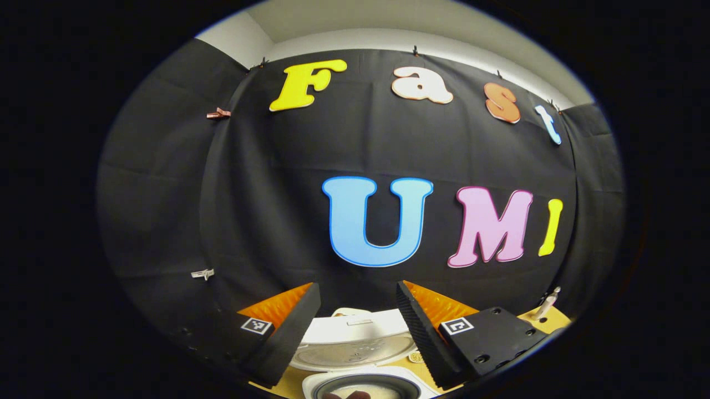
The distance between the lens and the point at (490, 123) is 18 inches.
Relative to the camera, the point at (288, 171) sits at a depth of 21 inches.
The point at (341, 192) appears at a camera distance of 20 inches.
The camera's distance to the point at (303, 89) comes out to 21 inches.
